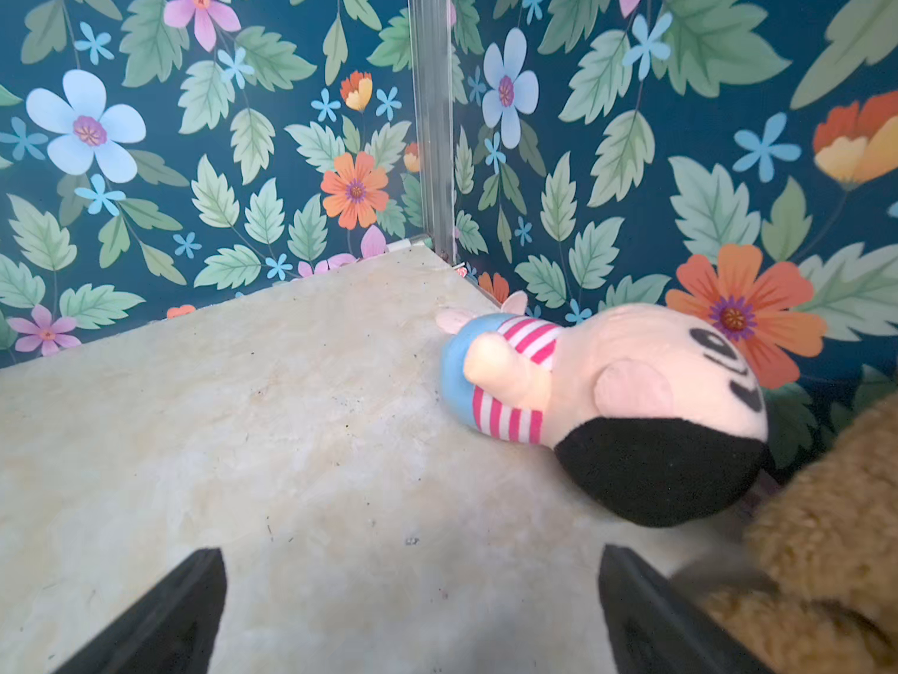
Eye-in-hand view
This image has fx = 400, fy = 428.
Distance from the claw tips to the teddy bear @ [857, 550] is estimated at 16cm.
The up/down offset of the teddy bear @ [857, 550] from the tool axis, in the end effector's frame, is 3cm down.
